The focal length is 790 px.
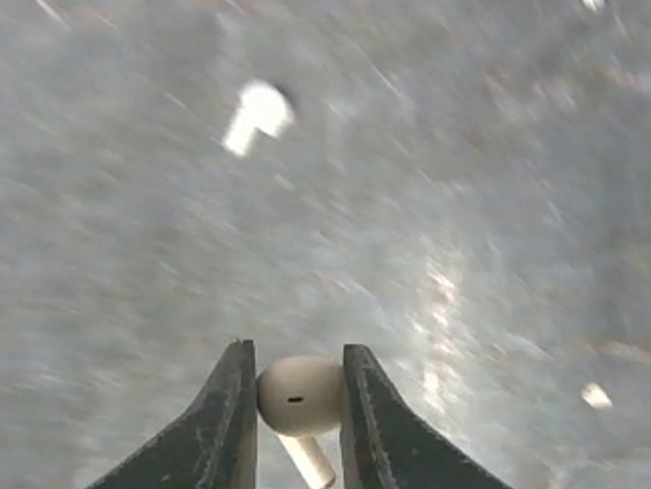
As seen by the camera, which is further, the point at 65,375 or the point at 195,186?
the point at 65,375

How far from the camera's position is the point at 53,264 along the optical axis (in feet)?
1.17

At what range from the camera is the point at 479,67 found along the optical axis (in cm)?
27.1

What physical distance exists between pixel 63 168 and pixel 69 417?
0.371 feet

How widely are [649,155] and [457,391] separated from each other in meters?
0.10

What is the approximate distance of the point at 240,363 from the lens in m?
0.13

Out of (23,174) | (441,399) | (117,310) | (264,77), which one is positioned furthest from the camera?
(23,174)

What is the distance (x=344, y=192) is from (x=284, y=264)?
0.04 meters

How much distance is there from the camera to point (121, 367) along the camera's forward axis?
1.113 ft

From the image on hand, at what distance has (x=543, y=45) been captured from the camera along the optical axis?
262 mm

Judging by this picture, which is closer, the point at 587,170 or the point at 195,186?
the point at 587,170

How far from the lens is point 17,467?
36.7 cm

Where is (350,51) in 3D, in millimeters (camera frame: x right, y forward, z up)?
(9, 293, 71)

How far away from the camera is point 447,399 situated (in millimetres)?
276

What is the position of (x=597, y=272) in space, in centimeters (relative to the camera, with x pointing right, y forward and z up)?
(8.8, 25.4, -0.9)

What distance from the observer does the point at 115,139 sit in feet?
1.12

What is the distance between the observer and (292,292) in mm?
303

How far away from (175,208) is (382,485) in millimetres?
256

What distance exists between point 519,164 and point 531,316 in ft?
0.17

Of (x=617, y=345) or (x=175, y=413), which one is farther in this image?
(x=175, y=413)

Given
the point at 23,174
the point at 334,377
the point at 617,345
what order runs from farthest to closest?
the point at 23,174, the point at 617,345, the point at 334,377

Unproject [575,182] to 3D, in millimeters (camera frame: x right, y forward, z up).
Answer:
(81, 257, 20)
